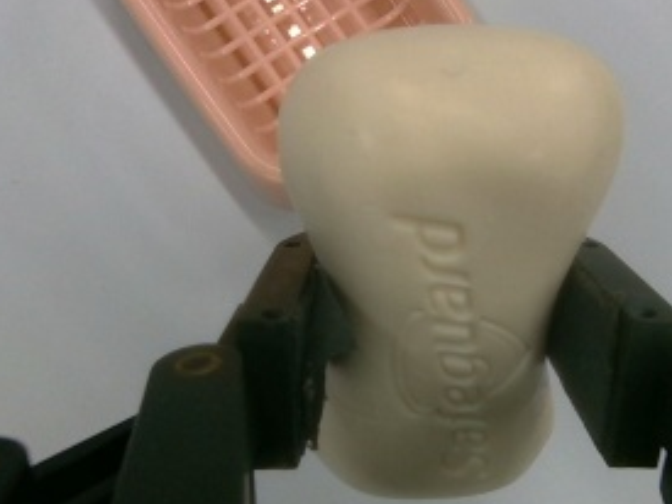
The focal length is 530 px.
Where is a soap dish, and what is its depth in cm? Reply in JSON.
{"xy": [238, 6], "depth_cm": 17.4}
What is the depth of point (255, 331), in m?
0.071
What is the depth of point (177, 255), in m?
0.179
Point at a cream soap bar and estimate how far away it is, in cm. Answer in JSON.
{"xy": [450, 123], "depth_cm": 7.3}
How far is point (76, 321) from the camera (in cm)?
17.3
